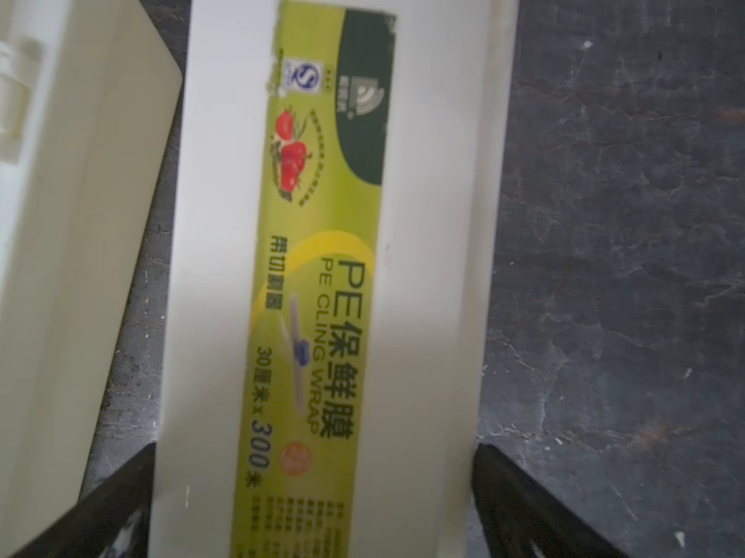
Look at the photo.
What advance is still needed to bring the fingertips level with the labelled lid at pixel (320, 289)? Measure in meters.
0.009 meters
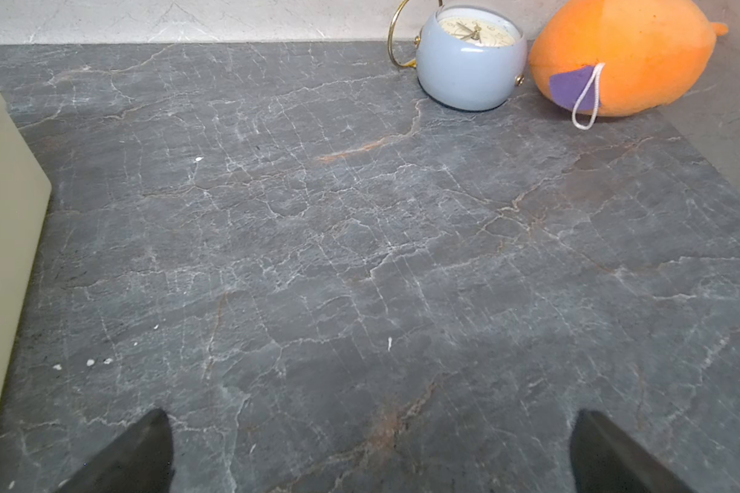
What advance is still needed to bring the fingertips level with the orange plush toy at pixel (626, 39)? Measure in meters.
0.223 meters
